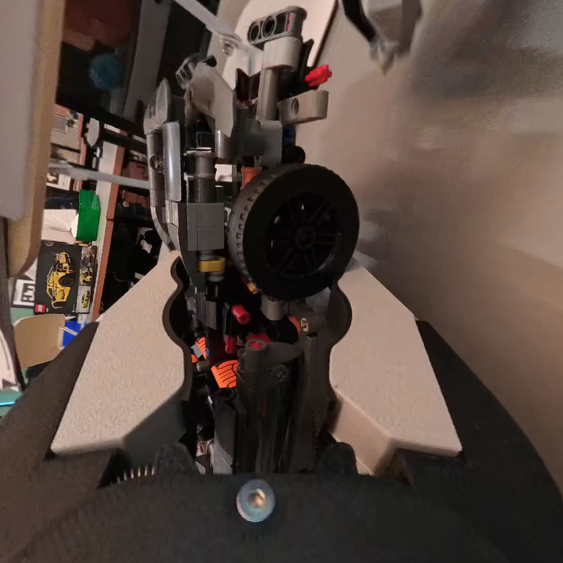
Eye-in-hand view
Checking: how far is point (426, 134) from my camera right now?
1. 26.5 centimetres
2. 15.1 centimetres
-> 2
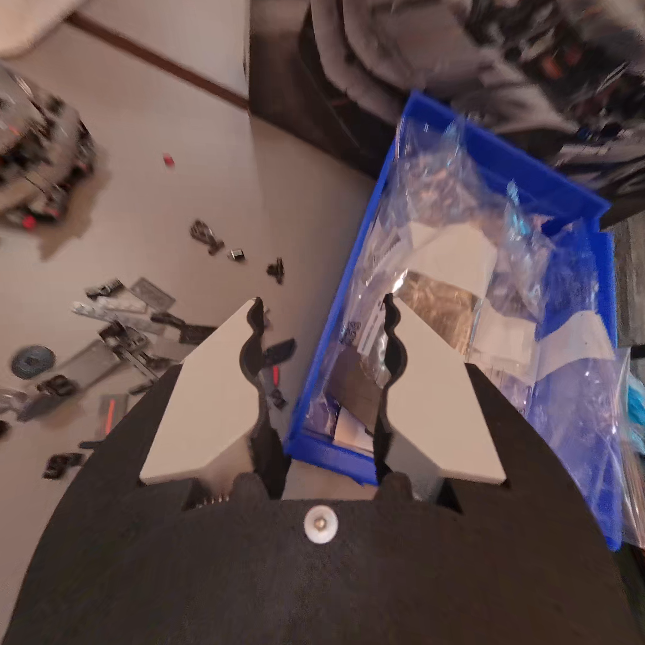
Checking: how far is point (26, 390) from my camera right now?
1. 7.5 centimetres
2. 19.8 centimetres
3. 12.2 centimetres
4. 32.1 centimetres
-> 2
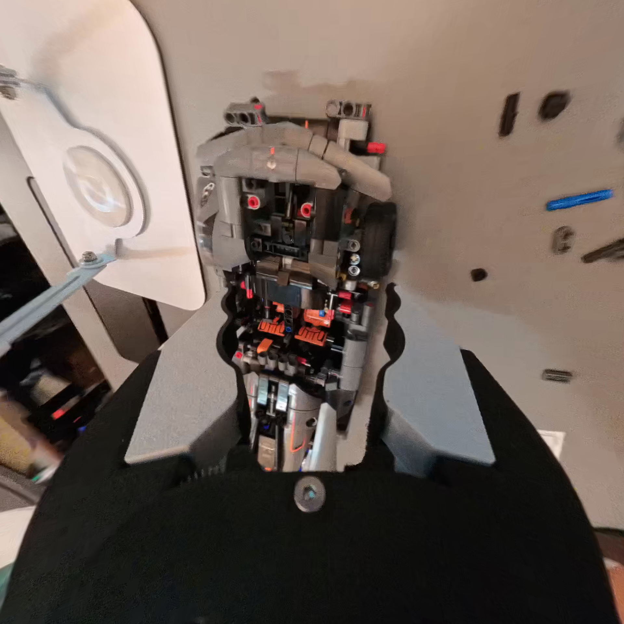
Checking: how far is point (337, 38) from my camera right now?
1. 13.1 centimetres
2. 25.3 centimetres
-> 1
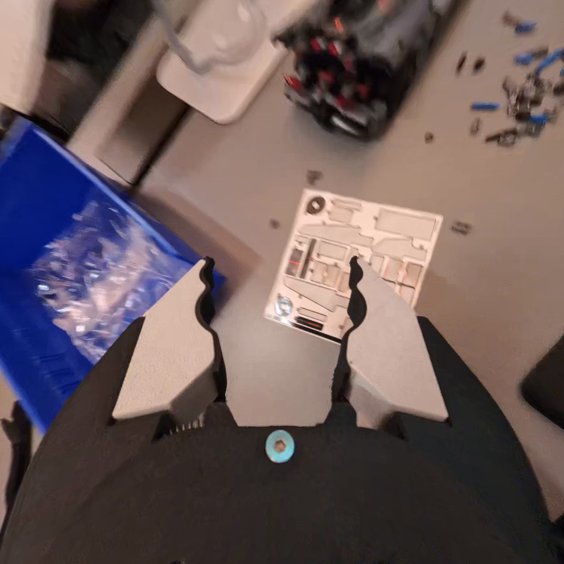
Checking: how far is point (272, 275) from my camera right now?
1. 6.3 centimetres
2. 13.4 centimetres
3. 28.4 centimetres
4. 60.1 centimetres
-> 3
